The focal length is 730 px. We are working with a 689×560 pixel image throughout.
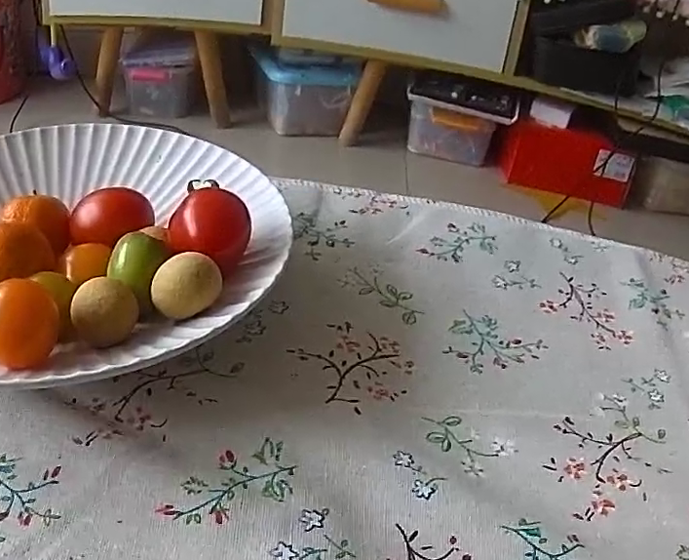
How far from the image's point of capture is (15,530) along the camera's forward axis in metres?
0.220

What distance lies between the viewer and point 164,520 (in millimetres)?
232

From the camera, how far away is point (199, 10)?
1106 mm

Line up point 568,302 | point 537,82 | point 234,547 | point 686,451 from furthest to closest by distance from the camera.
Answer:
point 537,82
point 568,302
point 686,451
point 234,547

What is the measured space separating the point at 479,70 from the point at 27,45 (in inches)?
33.72

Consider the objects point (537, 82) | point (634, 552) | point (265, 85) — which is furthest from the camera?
point (265, 85)

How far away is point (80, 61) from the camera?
1230 millimetres

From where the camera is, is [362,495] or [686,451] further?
[686,451]

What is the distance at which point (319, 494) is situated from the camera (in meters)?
0.250

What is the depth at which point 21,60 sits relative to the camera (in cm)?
130.7

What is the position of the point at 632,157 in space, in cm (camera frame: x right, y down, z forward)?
(50.6, -23.2, 120.0)

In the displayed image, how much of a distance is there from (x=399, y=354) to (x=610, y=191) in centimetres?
103.6

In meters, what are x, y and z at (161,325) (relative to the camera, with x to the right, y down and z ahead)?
(-0.071, 0.017, 0.276)

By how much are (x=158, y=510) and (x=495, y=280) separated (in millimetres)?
225

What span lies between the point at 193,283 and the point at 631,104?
1.061 meters

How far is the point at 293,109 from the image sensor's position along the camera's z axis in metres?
1.240

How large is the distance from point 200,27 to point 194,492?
1.027 m

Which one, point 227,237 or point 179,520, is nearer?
point 179,520

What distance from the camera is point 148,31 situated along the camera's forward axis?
47.35 inches

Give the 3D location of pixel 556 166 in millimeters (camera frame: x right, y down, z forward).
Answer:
(368, -207, 1219)

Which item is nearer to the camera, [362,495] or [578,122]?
[362,495]

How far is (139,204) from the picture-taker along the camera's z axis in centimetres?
31.9

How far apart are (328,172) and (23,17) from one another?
693mm
